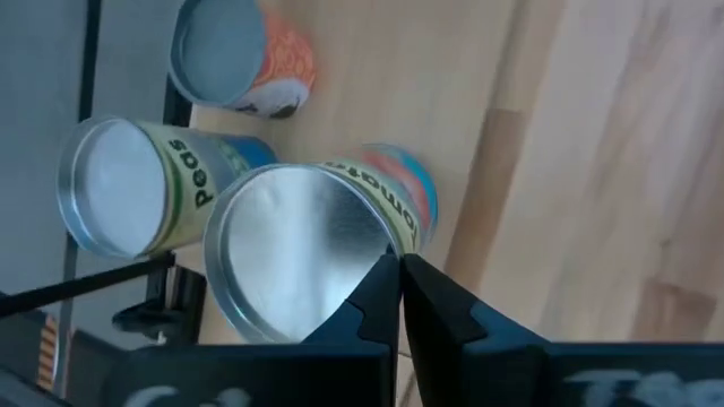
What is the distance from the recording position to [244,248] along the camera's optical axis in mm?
140

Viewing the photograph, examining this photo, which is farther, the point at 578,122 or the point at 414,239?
the point at 578,122

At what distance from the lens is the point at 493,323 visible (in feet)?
0.21

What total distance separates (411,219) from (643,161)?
16.8 cm

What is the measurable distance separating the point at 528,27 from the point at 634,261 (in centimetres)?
16.3

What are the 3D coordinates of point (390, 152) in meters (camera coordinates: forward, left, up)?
(0.209, -0.014, 0.031)

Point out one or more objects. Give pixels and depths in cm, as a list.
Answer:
- orange-labelled can (231, 57): 18.8 cm

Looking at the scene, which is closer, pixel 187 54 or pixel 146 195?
pixel 146 195

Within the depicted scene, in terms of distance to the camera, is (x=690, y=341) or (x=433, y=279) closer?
(x=433, y=279)

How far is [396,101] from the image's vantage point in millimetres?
223

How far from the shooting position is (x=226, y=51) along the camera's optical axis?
0.19 meters

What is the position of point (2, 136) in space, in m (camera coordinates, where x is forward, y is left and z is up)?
(1.522, 1.519, 0.297)

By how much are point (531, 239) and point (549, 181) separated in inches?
1.57

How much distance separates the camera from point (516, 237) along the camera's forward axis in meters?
0.25

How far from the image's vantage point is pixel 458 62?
0.690 feet

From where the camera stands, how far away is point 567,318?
24.2cm

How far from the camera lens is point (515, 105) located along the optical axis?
242 millimetres

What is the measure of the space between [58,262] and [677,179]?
1941mm
